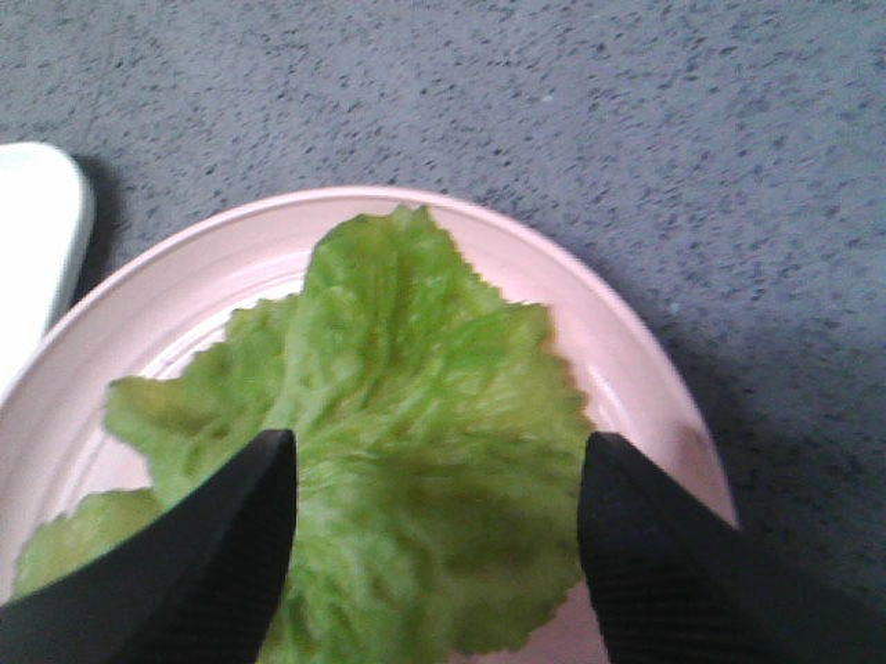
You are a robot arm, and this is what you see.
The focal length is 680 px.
Question: How far should the end effector advance along its axis to be level with the lettuce leaf at <429, 401> in m?
Answer: Roughly 0.049 meters.

Question: I need the approach-axis distance from the fingertips to the pink plate at <164, 307>. [m]
Answer: Roughly 0.088 meters.

Question: How big is the sideways gap from the hand to the pink plate at <164, 307>, and which way in m?
Answer: Left 0.080 meters.

